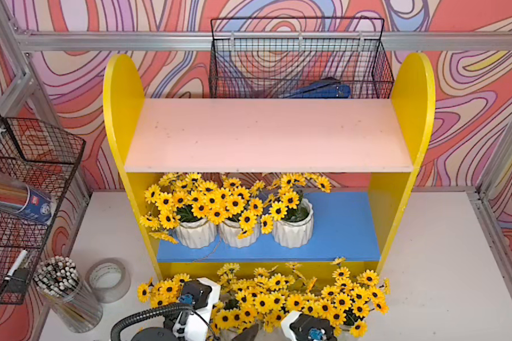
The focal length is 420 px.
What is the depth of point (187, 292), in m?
0.54
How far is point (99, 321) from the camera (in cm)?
96.0
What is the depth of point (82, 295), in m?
0.88
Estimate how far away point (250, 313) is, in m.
0.82
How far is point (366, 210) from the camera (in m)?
0.98
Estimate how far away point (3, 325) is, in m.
0.89
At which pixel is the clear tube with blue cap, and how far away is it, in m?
(39, 204), 0.770 m
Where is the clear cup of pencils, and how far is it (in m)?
(57, 279), 0.815 m
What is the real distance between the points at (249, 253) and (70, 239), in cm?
56.6
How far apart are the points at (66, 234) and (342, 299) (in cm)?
79.7
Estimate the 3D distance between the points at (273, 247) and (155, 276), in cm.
27.6
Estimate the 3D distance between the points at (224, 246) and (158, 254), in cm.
14.3
